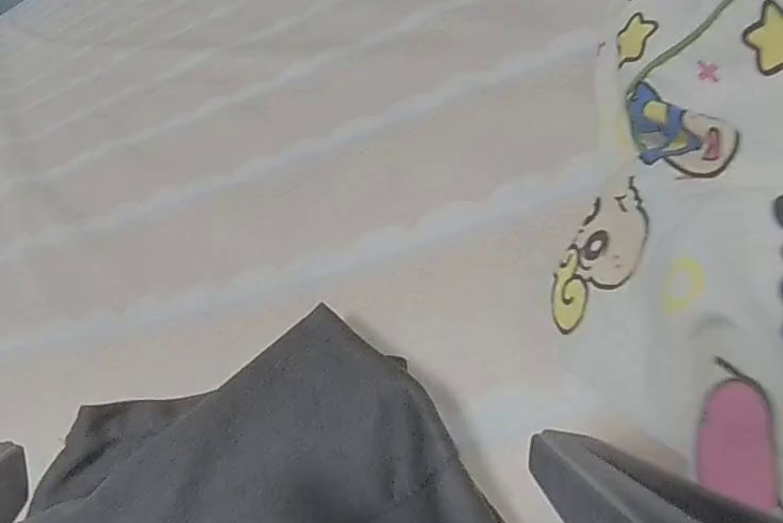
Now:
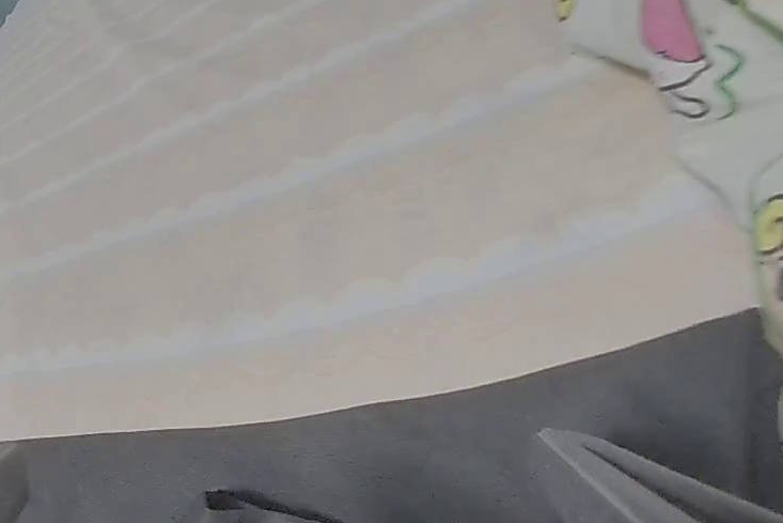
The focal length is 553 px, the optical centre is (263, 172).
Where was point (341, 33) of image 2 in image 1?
[252, 248]
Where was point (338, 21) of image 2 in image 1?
[250, 226]
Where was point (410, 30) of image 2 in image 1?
[341, 270]
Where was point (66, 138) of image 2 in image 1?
out of view
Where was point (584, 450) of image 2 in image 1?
on the gripper
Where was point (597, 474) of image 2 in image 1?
on the gripper
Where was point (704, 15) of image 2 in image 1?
out of view
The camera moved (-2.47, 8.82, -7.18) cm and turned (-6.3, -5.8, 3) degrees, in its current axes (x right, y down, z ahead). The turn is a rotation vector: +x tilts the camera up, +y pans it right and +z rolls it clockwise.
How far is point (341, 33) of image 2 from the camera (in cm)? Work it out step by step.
Match in image 1: (252, 248)
Lens distortion: small
Without the rotation = (252, 248) rotated by (6.3, 5.8, -3) degrees = (310, 186)
Shift in y = 186 - 33 = 153 px
Pixels from centre = 186 - 172 = 14 px
Depth = (focal length * move down - pixels from centre * move ahead) / shift = (553 * 8.82 - 14 * (-7.18)) / 153 = (4877.46 - (-100.52)) / 153 = 4977.98 / 153 = 32.5 cm
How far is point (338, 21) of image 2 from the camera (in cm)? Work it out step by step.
Match in image 1: (250, 226)
Lens distortion: small
Without the rotation = (250, 226) rotated by (6.3, 5.8, -3) degrees = (307, 164)
Shift in y = 164 - 21 = 143 px
Pixels from centre = 164 - 172 = -8 px
Depth = (focal length * move down - pixels from centre * move ahead) / shift = (553 * 8.82 - (-8) * (-7.18)) / 143 = (4877.46 - 57.44) / 143 = 4820.02 / 143 = 33.7 cm
